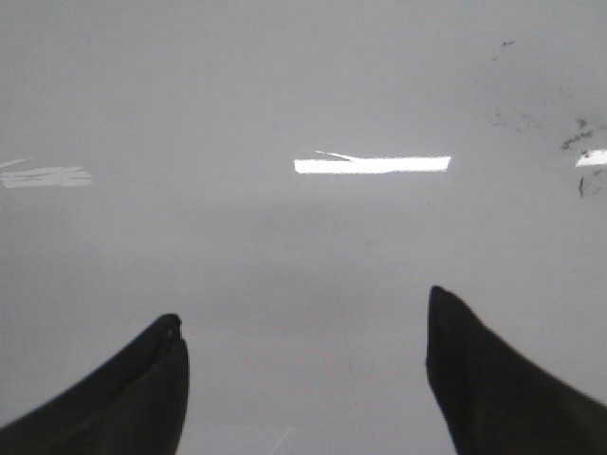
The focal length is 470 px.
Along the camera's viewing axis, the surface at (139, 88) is 37 centimeters out.
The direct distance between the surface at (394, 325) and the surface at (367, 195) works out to 10 centimeters.
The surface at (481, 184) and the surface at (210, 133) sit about 21 centimeters from each other.
